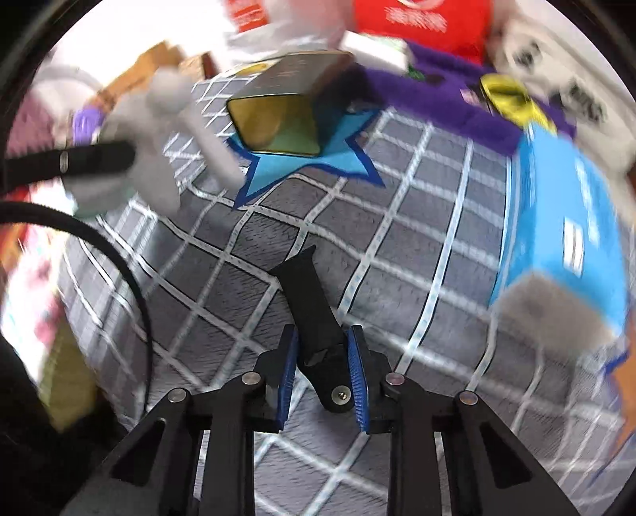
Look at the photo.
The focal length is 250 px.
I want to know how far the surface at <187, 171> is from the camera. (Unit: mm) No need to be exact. I'd estimate 203 mm.
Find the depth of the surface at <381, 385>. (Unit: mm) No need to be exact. The camera is 74 mm from the surface at <381, 385>.
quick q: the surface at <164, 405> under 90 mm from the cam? yep
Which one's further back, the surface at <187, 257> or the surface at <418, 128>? That's the surface at <418, 128>.
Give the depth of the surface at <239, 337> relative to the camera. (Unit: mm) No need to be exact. It's 134 mm away.
